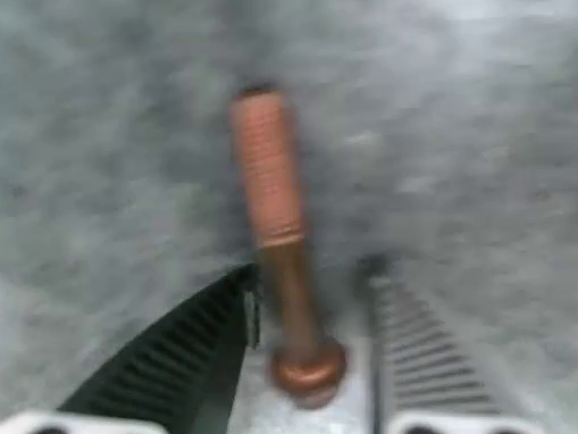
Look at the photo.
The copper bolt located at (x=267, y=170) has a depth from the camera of 11.2 cm.
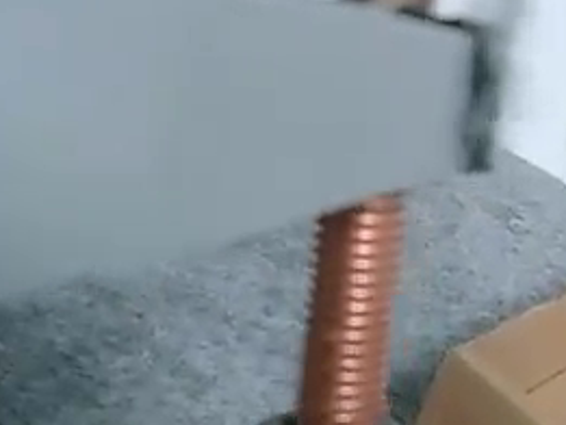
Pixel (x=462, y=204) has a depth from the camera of 45.0 cm.
